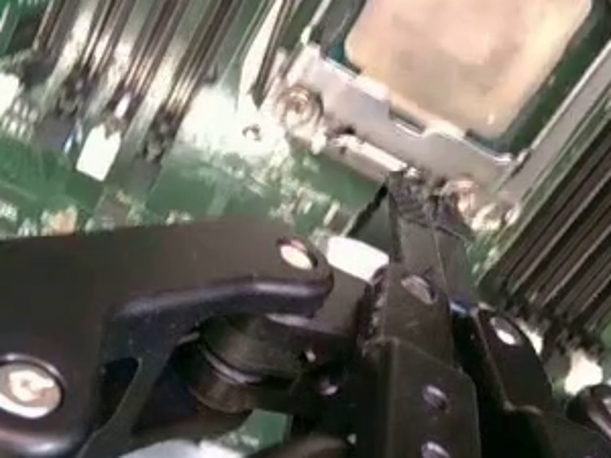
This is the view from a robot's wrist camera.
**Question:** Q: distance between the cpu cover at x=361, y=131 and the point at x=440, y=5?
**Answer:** 1.3 in

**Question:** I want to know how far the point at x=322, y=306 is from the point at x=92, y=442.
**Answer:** 1.6 in

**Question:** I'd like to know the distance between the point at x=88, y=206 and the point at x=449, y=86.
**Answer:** 3.7 in

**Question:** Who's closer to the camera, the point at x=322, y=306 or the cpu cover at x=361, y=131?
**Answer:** The point at x=322, y=306

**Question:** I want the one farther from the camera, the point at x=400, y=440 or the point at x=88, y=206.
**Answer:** The point at x=88, y=206

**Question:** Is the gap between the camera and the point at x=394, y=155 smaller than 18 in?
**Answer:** Yes

